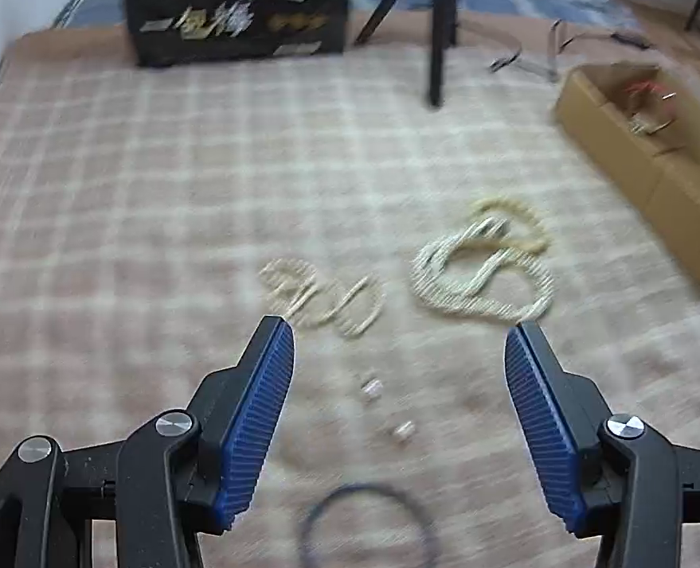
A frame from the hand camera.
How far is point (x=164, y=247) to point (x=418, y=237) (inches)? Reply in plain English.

In the real scene, point (x=164, y=247) and point (x=418, y=237) are separated by 7.1 in, point to point.

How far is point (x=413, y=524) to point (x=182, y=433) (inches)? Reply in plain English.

In the real scene, point (x=413, y=524) and point (x=182, y=433) are separated by 8.0 in, point to point.

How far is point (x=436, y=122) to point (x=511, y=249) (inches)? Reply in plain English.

In the real scene, point (x=436, y=122) and point (x=511, y=249) are separated by 6.1 in, point to point.

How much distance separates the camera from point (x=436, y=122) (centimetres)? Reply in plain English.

In camera coordinates, point (x=436, y=122) has a depth of 43.2 cm.

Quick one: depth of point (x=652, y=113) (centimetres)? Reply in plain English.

Point (x=652, y=113) lies at roughly 45.5 cm from the camera.

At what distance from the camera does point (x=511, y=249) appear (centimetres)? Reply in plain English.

From the viewpoint of this photo, point (x=511, y=249) is 35.1 cm away.

